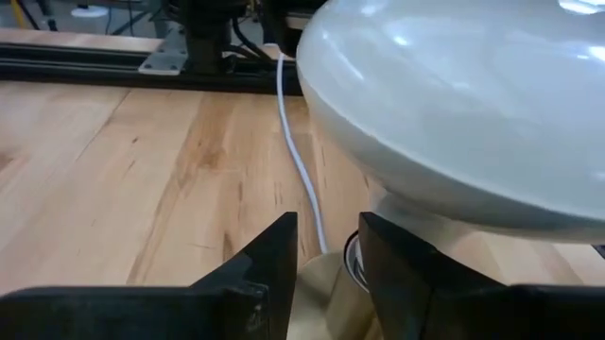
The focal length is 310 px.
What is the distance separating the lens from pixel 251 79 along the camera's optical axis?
39.7cm

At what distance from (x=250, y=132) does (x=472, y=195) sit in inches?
11.31

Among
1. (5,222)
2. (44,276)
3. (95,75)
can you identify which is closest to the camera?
(44,276)

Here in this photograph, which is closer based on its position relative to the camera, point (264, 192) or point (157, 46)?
point (264, 192)

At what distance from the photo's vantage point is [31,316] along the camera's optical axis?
1.39 inches

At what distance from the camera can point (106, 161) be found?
0.281 metres

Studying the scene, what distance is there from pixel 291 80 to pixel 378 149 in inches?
13.91

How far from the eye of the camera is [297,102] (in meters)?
0.397

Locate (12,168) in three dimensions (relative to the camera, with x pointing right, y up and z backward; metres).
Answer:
(-0.254, 0.004, -0.264)

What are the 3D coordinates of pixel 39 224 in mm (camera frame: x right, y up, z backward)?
(-196, -38, -223)

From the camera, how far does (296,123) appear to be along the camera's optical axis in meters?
0.359

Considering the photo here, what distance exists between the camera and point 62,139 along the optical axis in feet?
0.982

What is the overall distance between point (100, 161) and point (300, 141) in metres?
0.192

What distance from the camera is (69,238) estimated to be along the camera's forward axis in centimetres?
21.6

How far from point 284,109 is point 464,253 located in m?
0.250

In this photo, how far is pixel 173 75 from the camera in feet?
1.254

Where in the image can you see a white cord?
[295, 155]

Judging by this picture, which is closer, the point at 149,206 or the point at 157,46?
the point at 149,206
